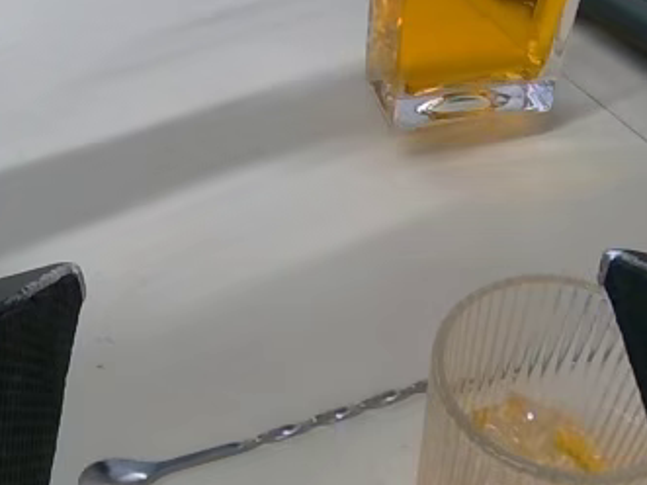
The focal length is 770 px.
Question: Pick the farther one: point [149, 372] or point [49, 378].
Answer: point [149, 372]

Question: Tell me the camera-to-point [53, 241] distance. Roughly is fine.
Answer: approximately 37 centimeters

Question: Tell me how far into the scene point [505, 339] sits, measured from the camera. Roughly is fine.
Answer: approximately 24 centimeters

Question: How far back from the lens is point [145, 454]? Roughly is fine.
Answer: approximately 29 centimeters

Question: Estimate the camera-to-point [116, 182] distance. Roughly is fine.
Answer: approximately 40 centimeters

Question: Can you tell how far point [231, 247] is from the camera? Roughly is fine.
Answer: approximately 37 centimeters

